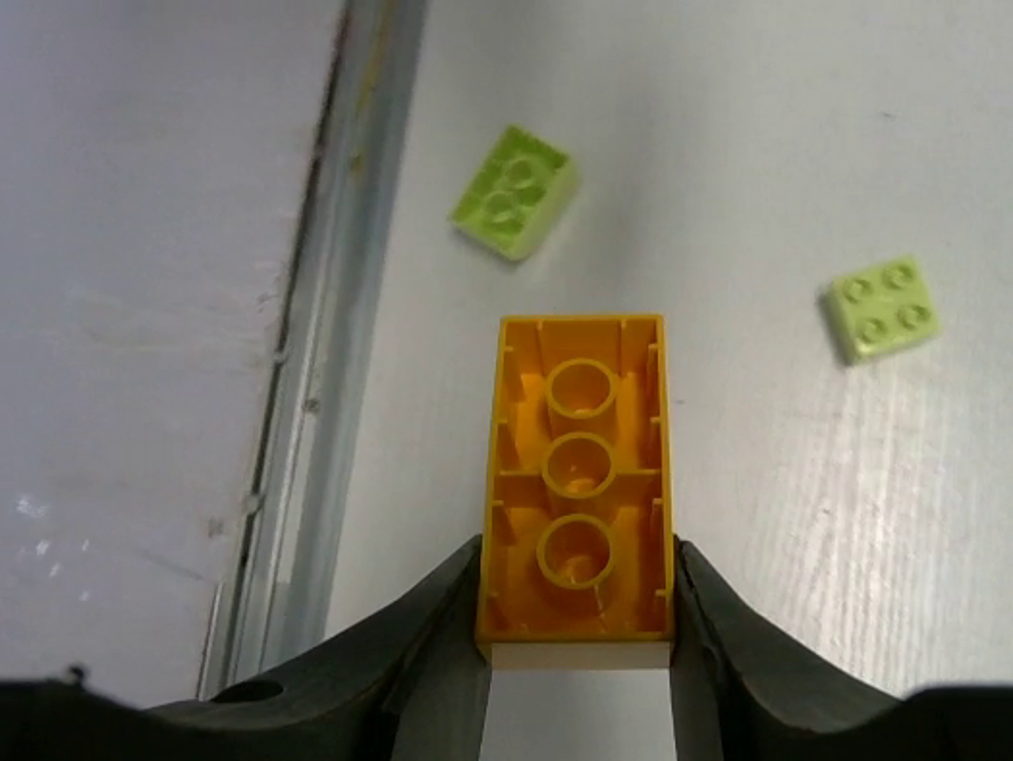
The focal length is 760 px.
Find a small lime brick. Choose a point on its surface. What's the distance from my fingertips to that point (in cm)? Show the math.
Where the fingertips would meet: pixel (584, 557), depth ≈ 14.9 cm
Small lime brick: pixel (523, 186), depth ≈ 30.0 cm
Forward = object depth − fingertip depth = 30.0 − 14.9 = 15.1 cm
Right of the fingertips ≈ -3.0 cm
Down from the fingertips ≈ -13.1 cm
Total distance = √(forward² + right² + down²) = √(15.1² + (-3.0)² + (-13.1)²) = 20.2 cm
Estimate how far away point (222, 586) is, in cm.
31.8
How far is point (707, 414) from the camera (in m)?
0.31
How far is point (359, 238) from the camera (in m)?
0.33
